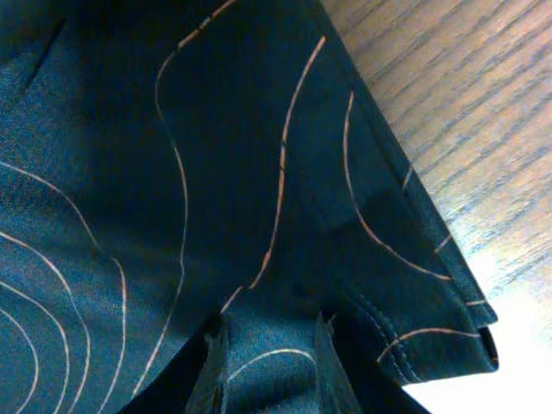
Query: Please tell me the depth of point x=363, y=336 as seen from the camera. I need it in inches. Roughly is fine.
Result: Roughly 4 in from the viewpoint.
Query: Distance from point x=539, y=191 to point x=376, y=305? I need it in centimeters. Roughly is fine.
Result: 5 cm
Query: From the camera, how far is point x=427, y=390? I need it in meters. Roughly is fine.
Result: Close to 0.10 m.
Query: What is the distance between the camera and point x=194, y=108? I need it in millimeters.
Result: I'd estimate 79 mm.
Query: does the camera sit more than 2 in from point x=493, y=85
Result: yep
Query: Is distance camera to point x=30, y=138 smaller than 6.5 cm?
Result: nope
